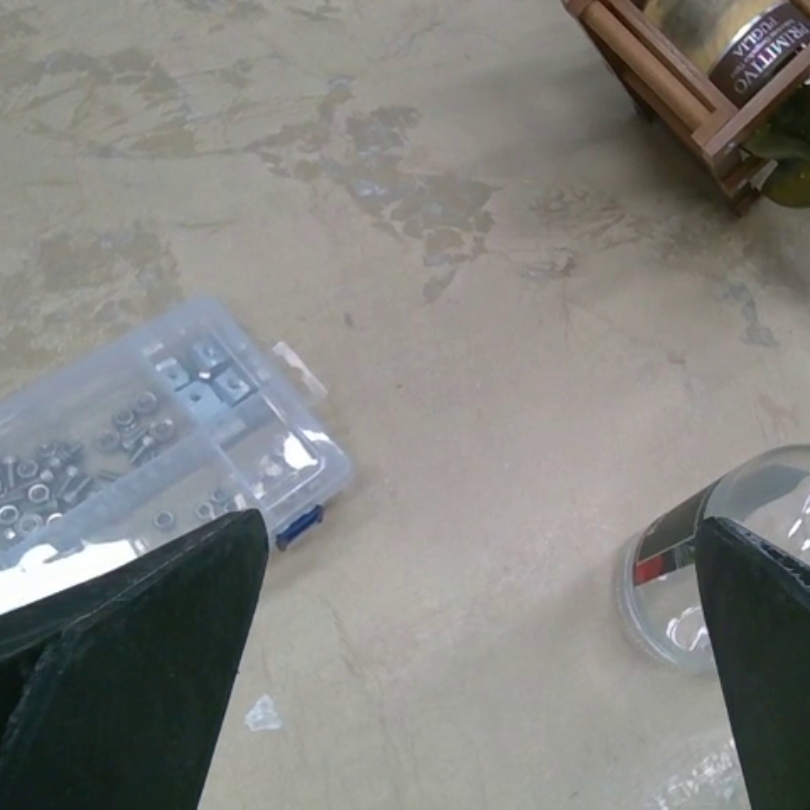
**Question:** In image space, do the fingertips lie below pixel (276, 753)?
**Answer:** No.

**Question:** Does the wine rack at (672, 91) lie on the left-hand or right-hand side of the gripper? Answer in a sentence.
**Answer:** Relative to the end effector, the wine rack at (672, 91) falls on the right.

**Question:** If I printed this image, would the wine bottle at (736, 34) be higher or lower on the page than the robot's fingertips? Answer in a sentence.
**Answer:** In the image, the wine bottle at (736, 34) appears higher than the robot's fingertips.

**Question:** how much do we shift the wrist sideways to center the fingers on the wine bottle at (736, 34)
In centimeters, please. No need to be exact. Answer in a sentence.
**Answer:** The off-center distance of the wine bottle at (736, 34) from the gripper centerline is 13 cm to the right.

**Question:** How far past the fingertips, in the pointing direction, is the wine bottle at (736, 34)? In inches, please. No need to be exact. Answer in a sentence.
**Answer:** The approach-axis offset between the TCP and the wine bottle at (736, 34) is 14 in.

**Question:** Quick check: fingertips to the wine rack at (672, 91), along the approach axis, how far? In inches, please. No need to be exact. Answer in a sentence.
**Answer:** The forward distance from the fingertips along the gripper's axis to the wine rack at (672, 91) is 12 in.

